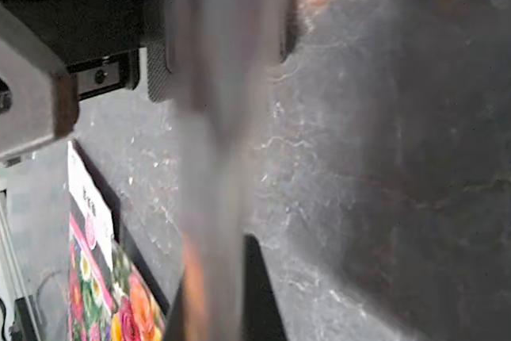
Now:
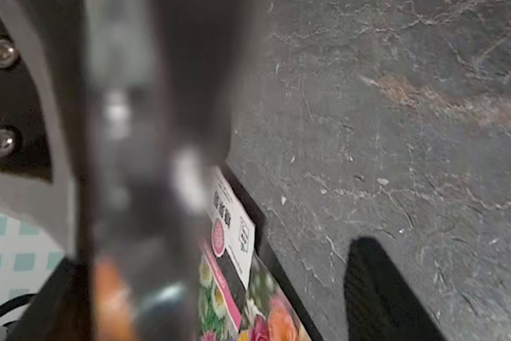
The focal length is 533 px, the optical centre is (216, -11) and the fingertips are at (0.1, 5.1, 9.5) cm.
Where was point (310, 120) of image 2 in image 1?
[139, 98]
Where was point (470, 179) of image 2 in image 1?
[245, 126]
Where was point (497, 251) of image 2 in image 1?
[267, 187]
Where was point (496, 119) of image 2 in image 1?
[256, 66]
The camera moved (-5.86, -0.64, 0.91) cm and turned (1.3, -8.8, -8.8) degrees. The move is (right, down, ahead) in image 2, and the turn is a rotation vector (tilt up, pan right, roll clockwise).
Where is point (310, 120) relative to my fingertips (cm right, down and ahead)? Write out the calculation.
In image 1: (139, 98)
Lens distortion: small
Without the rotation = (139, 98) rotated by (-1.3, 8.8, 8.8) degrees = (204, 102)
Parallax in x = 204 - 310 = -106 px
Pixels from centre = 204 - 216 = -12 px
Depth = (focal length * move right - pixels from centre * move ahead) / parallax = (533 * (-5.86) - (-12) * 0.91) / (-106) = (-3123.38 - (-10.92)) / (-106) = -3112.46 / (-106) = 29.4 cm
Right of the camera ~ 5.2 cm
Down from the camera ~ 6.7 cm
From the fingertips = (right, down, depth) - fingertips = (5.2, 6.7, 29.4) - (0.1, 5.1, 9.5) = (5.1, 1.6, 19.9) cm
Is that point where the fingertips would close? no
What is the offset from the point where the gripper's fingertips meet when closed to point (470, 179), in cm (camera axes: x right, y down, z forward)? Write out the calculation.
In image 1: (245, 126)
Lens distortion: small
Without the rotation = (245, 126) rotated by (-1.3, 8.8, 8.8) degrees = (306, 151)
Parallax in x = 306 - 470 = -164 px
Pixels from centre = 306 - 216 = 90 px
Depth = (focal length * move right - pixels from centre * move ahead) / parallax = (533 * (-5.86) - 90 * 0.91) / (-164) = (-3123.38 - 81.9) / (-164) = -3205.28 / (-164) = 19.5 cm
Right of the camera ~ 9.4 cm
Down from the camera ~ 6.5 cm
From the fingertips = (right, down, depth) - fingertips = (9.4, 6.5, 19.5) - (0.1, 5.1, 9.5) = (9.3, 1.4, 10.0) cm
Is that point where the fingertips would close? no
